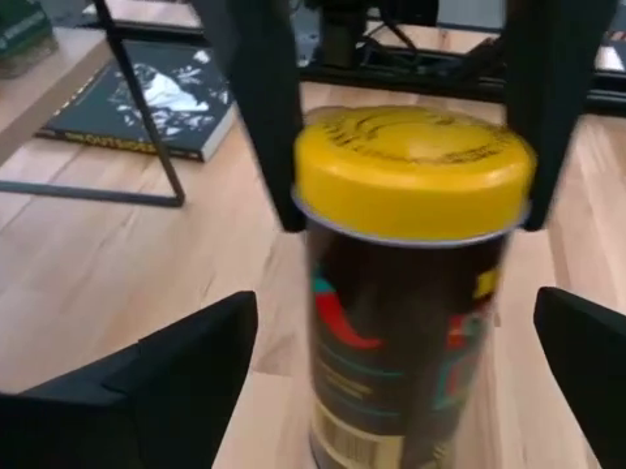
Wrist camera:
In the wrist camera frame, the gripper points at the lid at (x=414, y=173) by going up.
